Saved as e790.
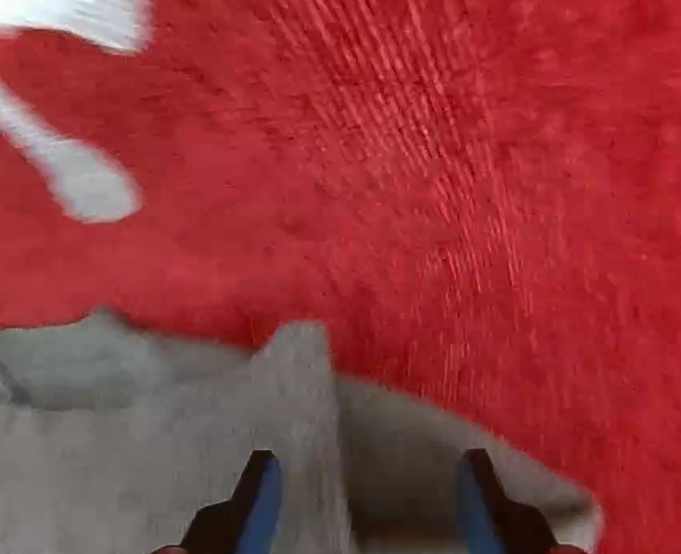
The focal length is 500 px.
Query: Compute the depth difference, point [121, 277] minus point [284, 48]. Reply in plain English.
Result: About 7.0 cm further away.
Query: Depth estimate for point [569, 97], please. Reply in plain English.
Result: Estimated at 9.4 cm.
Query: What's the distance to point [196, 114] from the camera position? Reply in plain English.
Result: 11.6 cm from the camera.
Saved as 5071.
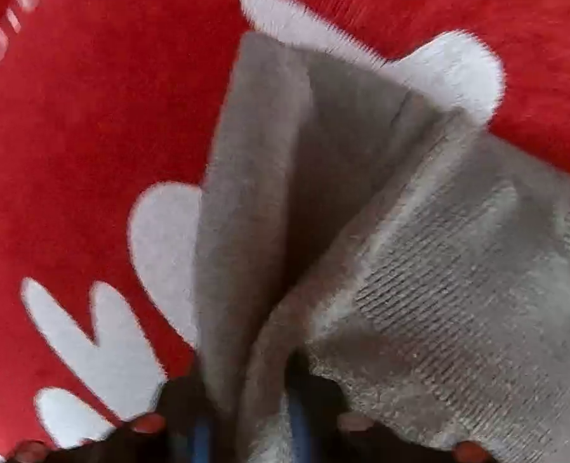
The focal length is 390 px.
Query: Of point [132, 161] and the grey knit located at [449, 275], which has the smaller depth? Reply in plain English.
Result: The grey knit located at [449, 275] is the nearer one.
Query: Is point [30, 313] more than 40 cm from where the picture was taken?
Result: no
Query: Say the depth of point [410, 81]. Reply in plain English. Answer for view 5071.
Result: I'd say 13.4 cm.
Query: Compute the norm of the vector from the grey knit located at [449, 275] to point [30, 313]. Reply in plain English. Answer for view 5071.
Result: Best guess: 22.6 cm.
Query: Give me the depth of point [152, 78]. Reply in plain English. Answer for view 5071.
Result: Close to 16.8 cm.
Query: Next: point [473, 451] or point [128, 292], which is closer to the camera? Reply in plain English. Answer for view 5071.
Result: Closer: point [473, 451]
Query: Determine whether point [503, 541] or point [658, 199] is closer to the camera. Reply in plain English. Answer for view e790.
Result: Point [503, 541], I think.
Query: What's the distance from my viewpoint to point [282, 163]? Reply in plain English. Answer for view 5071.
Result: About 12.8 cm.
